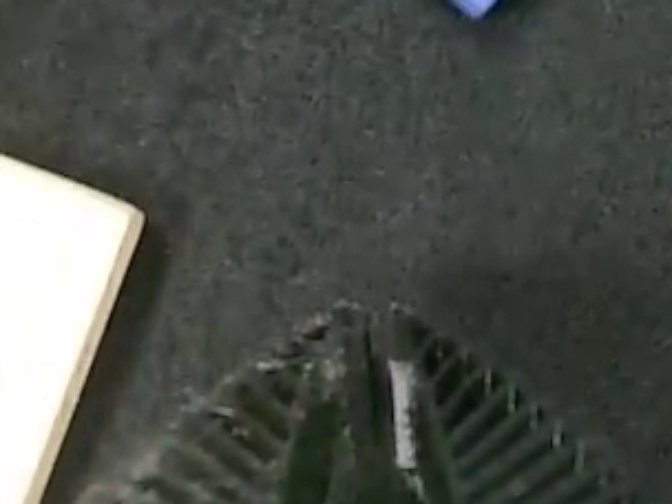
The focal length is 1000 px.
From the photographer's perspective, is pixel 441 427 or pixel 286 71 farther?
pixel 286 71

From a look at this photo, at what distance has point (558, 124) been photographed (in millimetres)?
137

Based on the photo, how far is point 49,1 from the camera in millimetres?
138

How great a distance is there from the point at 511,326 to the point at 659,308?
2.1 cm

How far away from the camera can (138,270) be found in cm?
14.1

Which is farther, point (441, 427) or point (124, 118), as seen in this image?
point (124, 118)

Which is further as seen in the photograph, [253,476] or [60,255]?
[60,255]

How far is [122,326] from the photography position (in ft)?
0.466

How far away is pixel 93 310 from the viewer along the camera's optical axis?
13.7cm

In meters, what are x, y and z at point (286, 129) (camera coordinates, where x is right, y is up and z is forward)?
(-0.007, 0.017, 0.139)

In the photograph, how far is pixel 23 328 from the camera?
0.138m

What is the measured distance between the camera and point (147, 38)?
0.452ft

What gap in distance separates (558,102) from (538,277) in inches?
0.97

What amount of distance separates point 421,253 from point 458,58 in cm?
2.8

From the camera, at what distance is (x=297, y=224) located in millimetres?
140

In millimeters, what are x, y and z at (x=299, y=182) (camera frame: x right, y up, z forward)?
(-5, 10, 139)

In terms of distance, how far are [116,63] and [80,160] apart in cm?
1.4

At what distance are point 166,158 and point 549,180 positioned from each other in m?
0.053

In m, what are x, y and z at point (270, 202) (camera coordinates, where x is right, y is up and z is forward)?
(-0.009, 0.007, 0.140)

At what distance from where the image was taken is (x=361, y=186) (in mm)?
139

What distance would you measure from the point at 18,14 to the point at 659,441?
10.6 centimetres
